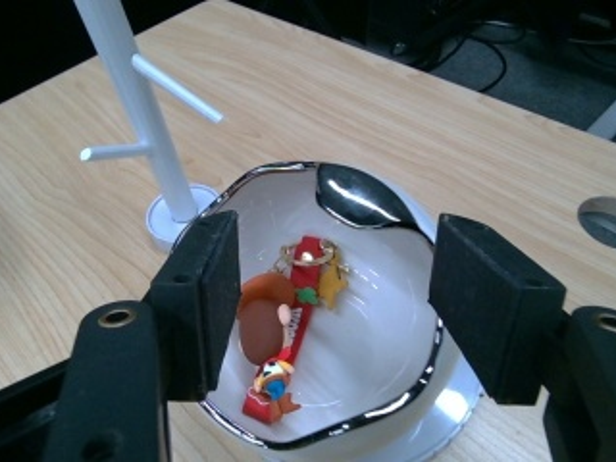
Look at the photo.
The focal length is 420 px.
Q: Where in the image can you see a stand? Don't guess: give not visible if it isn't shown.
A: (139, 106)
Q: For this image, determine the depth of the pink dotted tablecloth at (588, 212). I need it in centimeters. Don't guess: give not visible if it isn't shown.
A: not visible
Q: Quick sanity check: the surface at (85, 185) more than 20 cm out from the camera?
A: yes
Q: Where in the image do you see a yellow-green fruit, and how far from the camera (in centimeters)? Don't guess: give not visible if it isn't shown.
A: not visible
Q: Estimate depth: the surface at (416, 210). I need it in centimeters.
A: about 17.1 cm
